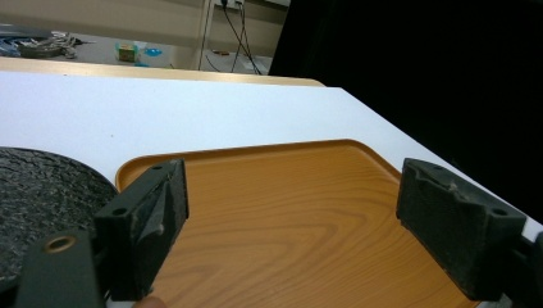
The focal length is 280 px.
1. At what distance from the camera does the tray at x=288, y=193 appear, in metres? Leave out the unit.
0.328
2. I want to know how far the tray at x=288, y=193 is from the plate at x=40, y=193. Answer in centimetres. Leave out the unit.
23.4
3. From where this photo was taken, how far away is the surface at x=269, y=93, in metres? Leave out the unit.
0.572
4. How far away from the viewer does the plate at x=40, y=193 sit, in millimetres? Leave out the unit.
223
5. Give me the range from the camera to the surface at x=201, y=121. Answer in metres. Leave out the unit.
0.405
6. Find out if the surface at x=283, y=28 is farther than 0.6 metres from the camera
yep
